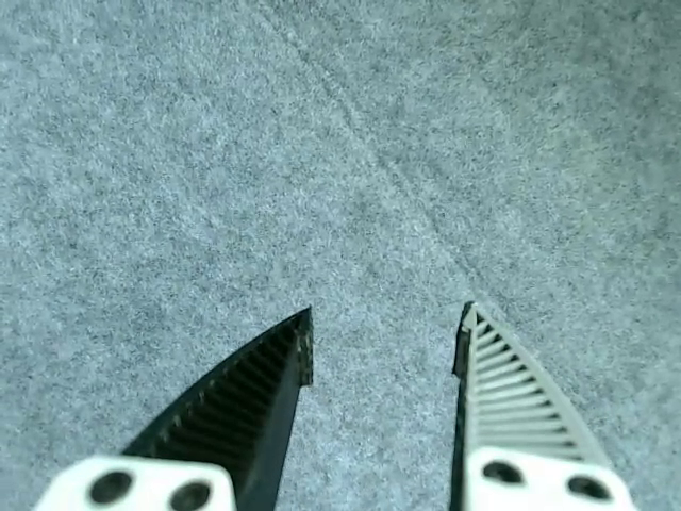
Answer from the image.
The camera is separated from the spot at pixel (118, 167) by 211 mm.
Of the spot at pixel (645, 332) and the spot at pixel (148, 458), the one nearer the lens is the spot at pixel (148, 458).
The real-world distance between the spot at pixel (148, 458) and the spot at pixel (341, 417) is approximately 162 mm.
